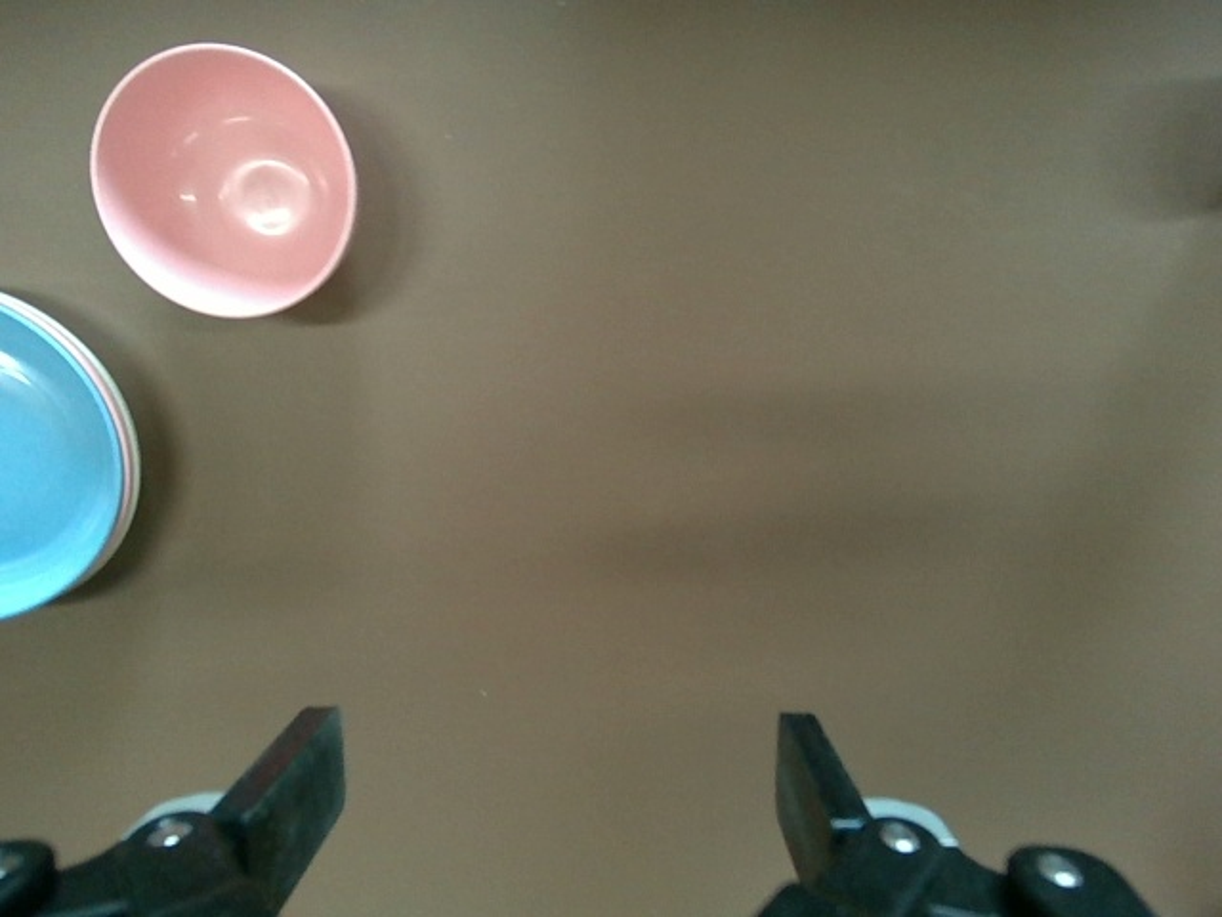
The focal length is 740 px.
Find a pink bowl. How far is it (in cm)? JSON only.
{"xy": [224, 176], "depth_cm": 42.1}
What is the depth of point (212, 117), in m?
0.406
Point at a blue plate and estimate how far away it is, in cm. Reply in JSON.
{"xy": [41, 480], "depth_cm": 45.7}
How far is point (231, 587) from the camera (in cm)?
48.7
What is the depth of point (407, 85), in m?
0.427
